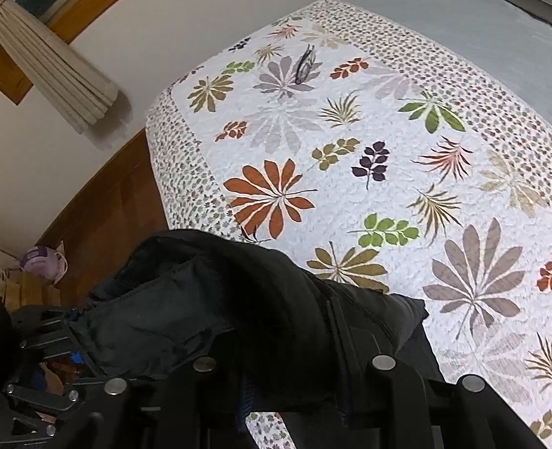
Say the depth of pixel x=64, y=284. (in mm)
1514 millimeters
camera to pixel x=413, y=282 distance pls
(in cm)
41.2 centimeters
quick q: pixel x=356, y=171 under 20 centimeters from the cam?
no
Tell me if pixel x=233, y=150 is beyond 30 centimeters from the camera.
yes
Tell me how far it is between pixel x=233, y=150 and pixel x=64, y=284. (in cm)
163.2 centimeters
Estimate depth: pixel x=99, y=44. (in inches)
38.6 inches
